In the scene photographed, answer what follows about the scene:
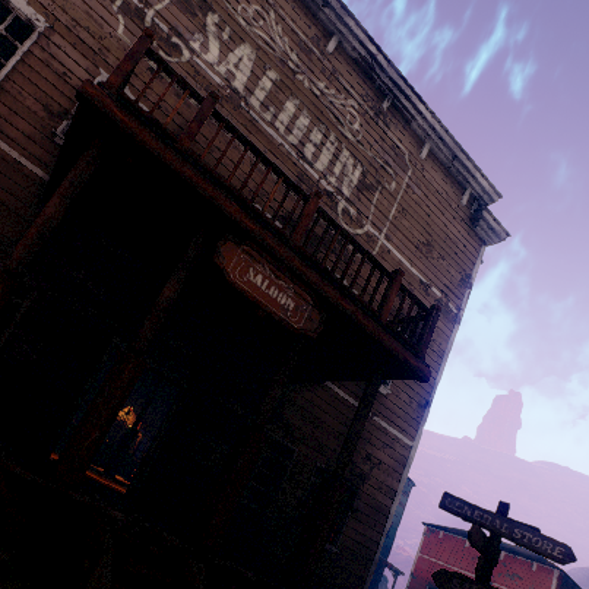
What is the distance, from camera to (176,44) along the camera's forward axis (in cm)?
969

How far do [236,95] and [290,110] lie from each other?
4.63ft

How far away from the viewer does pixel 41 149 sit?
25.3 feet

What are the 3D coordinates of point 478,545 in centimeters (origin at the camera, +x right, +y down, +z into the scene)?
(249, 349, 643)

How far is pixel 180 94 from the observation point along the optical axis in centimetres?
956

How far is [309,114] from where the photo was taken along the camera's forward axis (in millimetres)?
11555

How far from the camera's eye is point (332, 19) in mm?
12209

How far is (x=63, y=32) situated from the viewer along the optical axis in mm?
8324

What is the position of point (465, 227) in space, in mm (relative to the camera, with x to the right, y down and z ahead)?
(4708, -1749, 14525)

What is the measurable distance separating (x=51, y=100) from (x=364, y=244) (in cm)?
735

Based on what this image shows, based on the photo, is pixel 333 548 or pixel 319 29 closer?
pixel 333 548

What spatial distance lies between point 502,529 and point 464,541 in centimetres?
2873

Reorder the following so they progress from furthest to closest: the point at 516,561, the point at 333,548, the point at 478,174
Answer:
the point at 516,561, the point at 478,174, the point at 333,548

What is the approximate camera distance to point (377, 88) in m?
13.1

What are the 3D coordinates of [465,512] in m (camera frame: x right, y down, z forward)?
(2.48, 3.25, 6.94)

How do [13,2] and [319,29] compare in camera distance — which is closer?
[13,2]

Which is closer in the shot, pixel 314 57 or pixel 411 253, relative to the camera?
pixel 314 57

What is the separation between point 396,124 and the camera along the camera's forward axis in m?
13.4

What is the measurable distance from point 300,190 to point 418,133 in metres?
8.16

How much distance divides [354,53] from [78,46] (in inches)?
268

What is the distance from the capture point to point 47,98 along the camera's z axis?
26.1ft

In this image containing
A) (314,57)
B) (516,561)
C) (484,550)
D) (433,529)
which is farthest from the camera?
(433,529)

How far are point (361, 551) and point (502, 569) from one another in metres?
24.1
